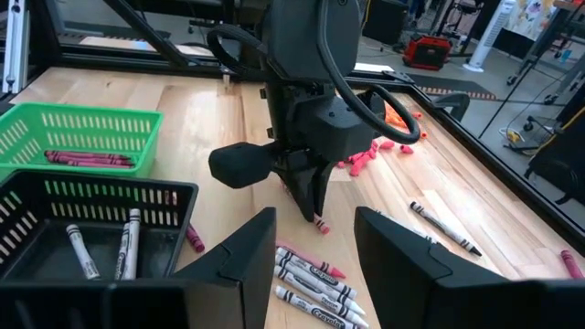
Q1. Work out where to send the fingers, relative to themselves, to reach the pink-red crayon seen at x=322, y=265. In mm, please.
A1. 19 millimetres to the right, then 131 millimetres down, then 133 millimetres forward

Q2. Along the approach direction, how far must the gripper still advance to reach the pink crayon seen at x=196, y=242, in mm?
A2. 138 millimetres

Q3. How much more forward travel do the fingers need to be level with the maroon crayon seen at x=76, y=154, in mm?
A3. 227 millimetres

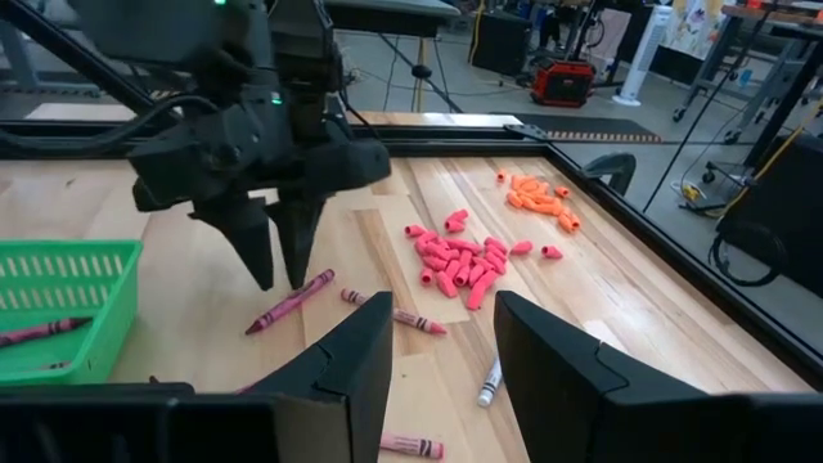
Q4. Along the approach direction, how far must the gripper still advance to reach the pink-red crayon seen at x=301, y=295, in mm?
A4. 202 millimetres

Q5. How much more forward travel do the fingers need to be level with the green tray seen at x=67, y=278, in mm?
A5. 162 millimetres

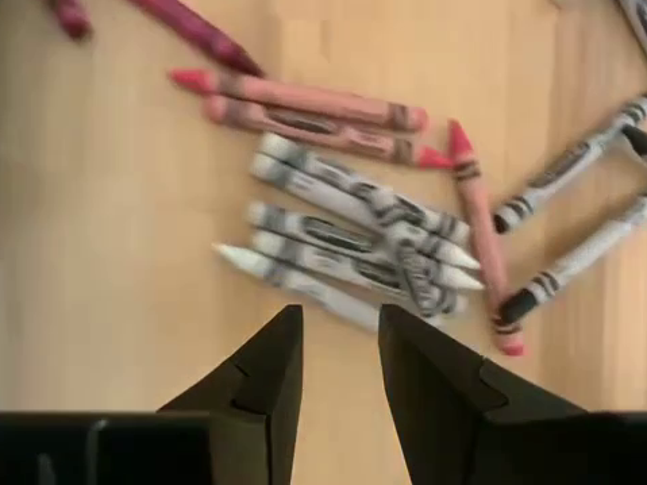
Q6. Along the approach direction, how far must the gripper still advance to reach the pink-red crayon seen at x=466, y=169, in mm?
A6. 68 millimetres

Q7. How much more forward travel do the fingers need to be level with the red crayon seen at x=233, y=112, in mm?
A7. 65 millimetres

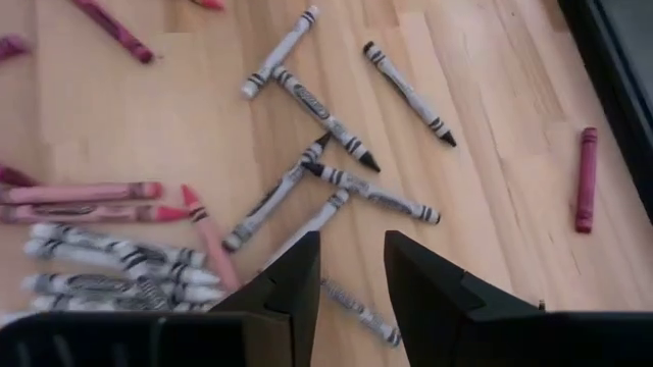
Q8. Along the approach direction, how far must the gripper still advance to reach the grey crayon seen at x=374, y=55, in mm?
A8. 147 millimetres

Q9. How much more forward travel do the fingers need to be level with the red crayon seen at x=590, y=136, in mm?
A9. 147 millimetres

